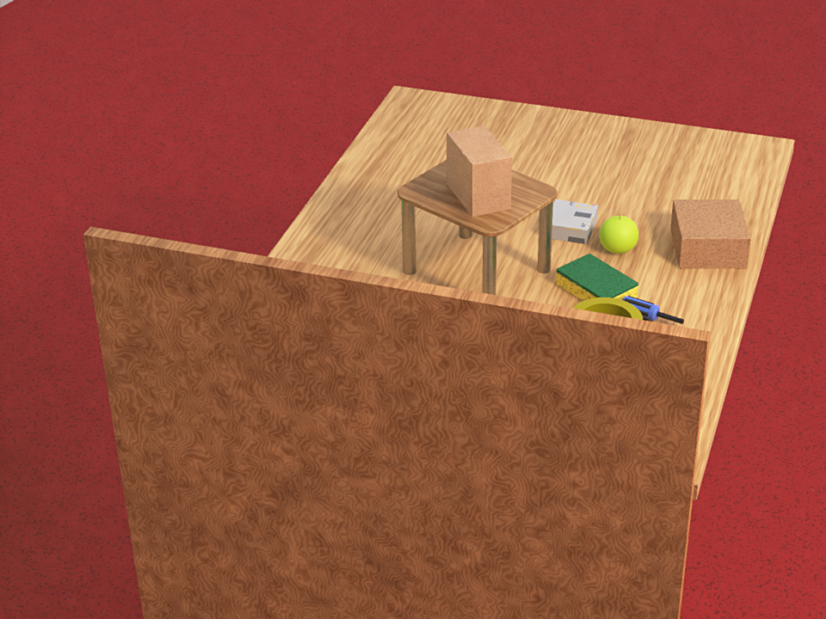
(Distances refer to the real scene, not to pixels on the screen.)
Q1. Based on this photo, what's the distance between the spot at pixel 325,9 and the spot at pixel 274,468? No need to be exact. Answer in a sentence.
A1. Measured in 3D, the distance from the spot at pixel 325,9 to the spot at pixel 274,468 is 3.6 meters.

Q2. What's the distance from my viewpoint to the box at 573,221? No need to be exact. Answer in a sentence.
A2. Measured from the camera, the box at 573,221 is 2.6 meters away.

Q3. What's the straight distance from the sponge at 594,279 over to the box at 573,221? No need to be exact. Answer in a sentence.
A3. Taking depth into account, the sponge at 594,279 and the box at 573,221 are 0.2 meters apart.

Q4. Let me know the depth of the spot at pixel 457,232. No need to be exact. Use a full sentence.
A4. The distance between the camera and the spot at pixel 457,232 comes out to 2.7 meters.

